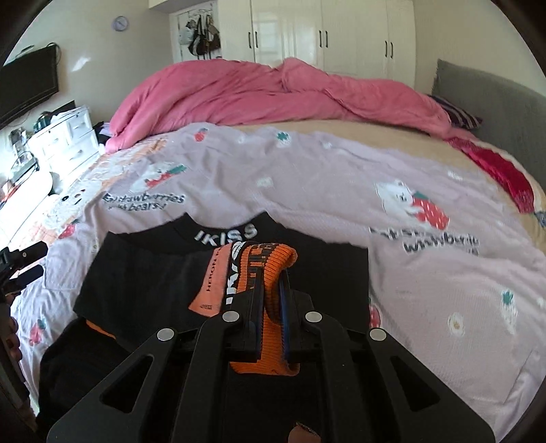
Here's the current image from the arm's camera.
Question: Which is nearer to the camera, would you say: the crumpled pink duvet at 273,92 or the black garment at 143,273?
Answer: black garment

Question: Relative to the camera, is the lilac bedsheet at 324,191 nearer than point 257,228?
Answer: Nope

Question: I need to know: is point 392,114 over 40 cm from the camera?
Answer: Yep

